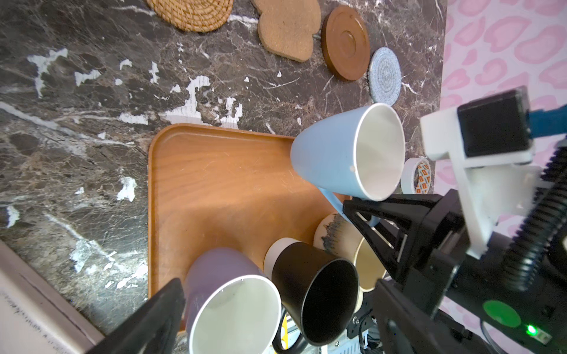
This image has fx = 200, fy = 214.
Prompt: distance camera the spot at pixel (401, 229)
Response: 6.6 in

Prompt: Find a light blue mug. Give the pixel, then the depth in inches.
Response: (328, 160), 7.2 in

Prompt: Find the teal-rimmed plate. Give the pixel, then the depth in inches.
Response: teal-rimmed plate not found

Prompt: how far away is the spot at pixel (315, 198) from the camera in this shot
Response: 12.9 in

